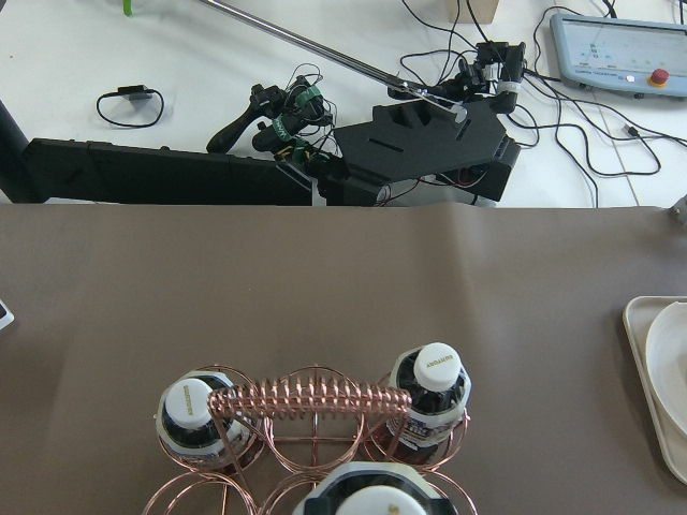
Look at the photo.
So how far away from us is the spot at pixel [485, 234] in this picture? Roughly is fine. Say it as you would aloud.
Sixty-six centimetres.

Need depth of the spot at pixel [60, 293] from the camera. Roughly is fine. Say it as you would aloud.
Fifty-eight centimetres.

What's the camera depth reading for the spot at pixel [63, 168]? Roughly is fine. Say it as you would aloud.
Sixty-seven centimetres.

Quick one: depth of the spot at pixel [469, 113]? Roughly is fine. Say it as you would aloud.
Seventy-four centimetres.

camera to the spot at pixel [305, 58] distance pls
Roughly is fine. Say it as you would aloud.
Ninety-seven centimetres.

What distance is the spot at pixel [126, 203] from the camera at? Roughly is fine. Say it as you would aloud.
Seventy-two centimetres.

